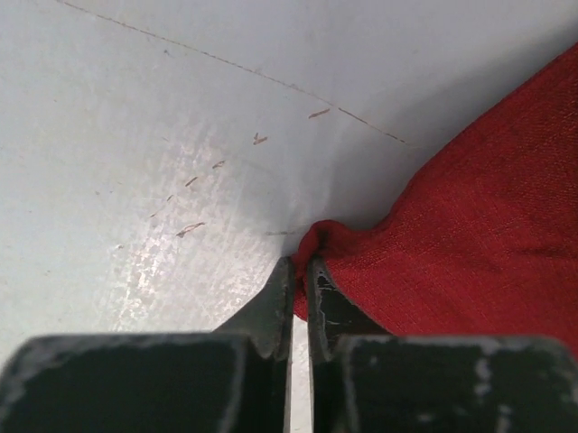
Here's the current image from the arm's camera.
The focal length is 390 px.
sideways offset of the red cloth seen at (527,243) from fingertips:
Right 8.1 cm.
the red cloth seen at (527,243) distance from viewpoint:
14.0 cm.
